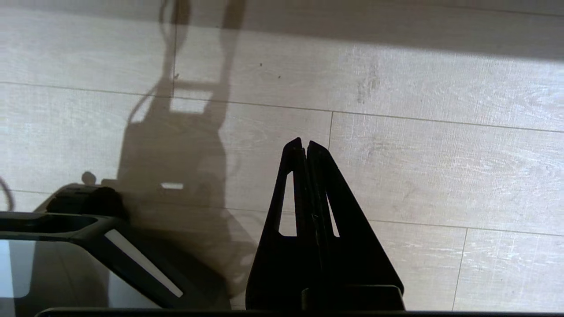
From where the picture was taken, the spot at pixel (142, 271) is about 31.8 centimetres away.
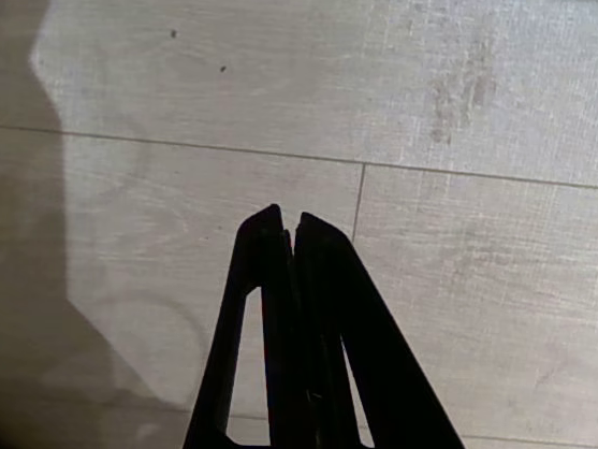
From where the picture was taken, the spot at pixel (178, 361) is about 49.6 centimetres away.
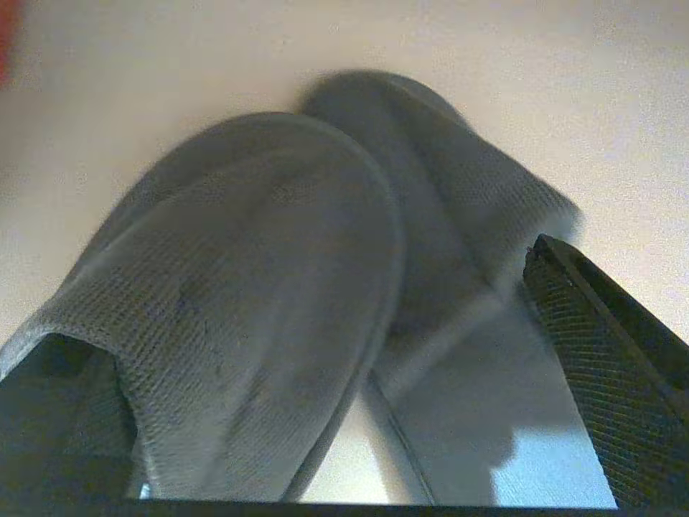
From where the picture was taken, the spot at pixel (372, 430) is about 17.9 centimetres away.
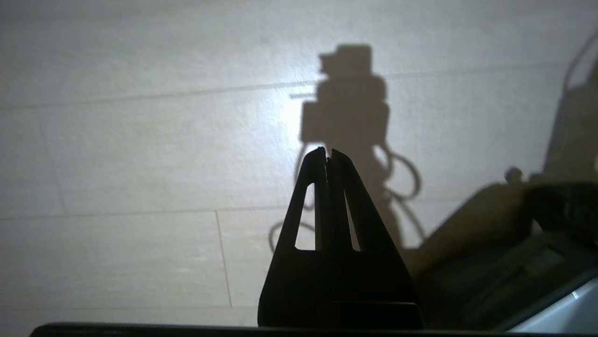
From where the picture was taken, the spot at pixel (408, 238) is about 51.6 centimetres away.
